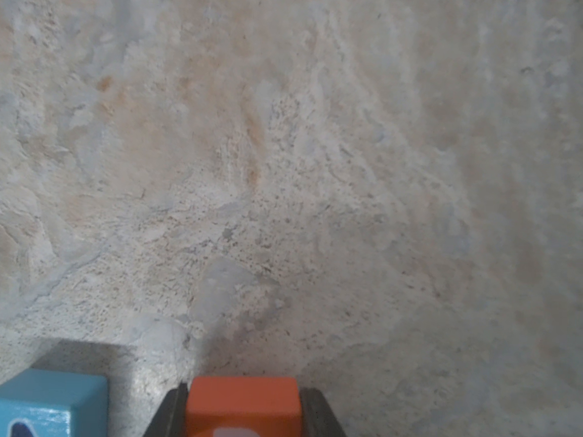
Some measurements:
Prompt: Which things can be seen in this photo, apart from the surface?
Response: Orange block, blue block, dark gripper fingers

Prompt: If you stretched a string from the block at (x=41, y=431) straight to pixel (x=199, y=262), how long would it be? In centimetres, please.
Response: 6

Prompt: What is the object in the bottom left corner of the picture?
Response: It is a light blue block with a marking on its front.

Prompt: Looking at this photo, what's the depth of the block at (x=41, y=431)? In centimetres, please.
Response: 9

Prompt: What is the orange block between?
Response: The two dark gripper fingers

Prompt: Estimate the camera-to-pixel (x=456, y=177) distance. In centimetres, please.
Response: 11

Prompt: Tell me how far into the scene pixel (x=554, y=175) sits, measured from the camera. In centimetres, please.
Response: 11

